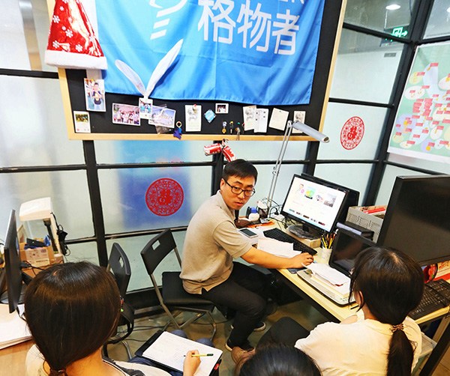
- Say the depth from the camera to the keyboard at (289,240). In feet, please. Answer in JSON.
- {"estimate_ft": 6.4}
